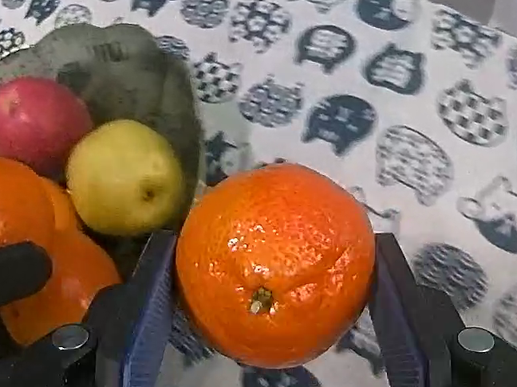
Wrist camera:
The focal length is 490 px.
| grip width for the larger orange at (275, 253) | 4 centimetres |
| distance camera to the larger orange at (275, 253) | 9 centimetres |
